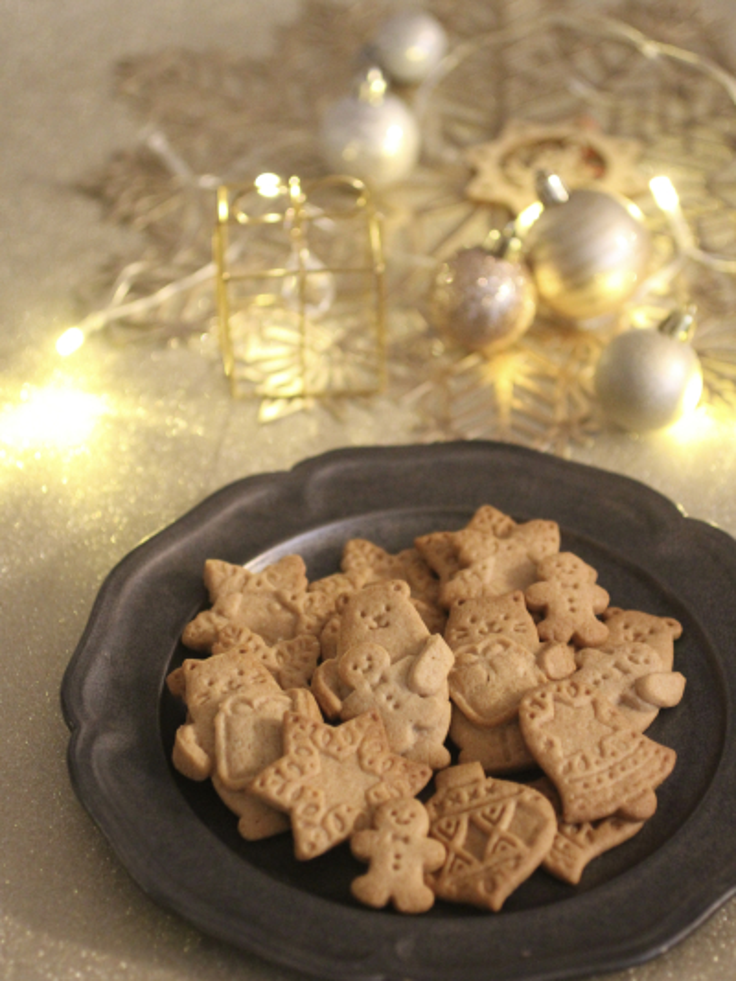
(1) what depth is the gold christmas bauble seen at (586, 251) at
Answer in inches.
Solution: About 28.7 inches
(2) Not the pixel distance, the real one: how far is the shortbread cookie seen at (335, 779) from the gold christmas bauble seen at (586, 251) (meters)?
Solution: About 0.302 meters
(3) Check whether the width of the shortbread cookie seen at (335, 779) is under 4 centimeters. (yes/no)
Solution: No
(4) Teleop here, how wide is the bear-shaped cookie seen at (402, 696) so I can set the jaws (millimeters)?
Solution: About 42 millimeters
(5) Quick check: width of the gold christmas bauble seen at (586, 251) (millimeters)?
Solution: About 54 millimeters
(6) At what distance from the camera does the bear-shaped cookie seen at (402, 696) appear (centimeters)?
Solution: About 54.5 centimeters
